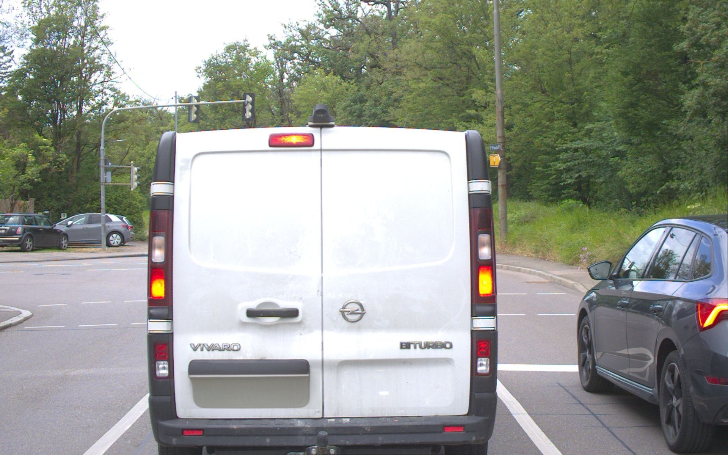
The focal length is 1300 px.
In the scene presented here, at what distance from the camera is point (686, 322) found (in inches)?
297

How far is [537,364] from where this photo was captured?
1277cm

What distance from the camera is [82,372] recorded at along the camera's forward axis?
40.5 feet

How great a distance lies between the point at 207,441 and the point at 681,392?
10.5ft

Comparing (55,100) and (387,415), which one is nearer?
(387,415)

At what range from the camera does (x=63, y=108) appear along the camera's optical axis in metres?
67.0

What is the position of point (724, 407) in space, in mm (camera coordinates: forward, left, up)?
(7408, -2067, -1046)

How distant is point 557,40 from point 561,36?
20 centimetres

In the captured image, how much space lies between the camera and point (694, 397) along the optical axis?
304 inches

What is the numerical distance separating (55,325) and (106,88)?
179 ft

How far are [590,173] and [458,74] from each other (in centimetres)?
2607

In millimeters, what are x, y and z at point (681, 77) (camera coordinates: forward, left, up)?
(33606, -8283, 3726)

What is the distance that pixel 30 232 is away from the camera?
46.4 m

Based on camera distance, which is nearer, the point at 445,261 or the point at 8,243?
the point at 445,261

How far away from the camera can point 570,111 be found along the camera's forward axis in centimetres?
4380

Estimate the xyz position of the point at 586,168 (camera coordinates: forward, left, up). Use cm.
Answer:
(4318, -749, 178)

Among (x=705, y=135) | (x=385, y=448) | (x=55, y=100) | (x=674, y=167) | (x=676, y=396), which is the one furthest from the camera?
(x=55, y=100)

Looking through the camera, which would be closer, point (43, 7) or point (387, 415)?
point (387, 415)

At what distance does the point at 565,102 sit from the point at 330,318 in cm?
3849

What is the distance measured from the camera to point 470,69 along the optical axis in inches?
2927

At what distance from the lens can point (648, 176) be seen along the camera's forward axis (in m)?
38.5

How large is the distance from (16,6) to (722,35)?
49.5 metres

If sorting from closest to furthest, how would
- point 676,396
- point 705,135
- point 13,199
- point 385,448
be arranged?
point 385,448 < point 676,396 < point 705,135 < point 13,199
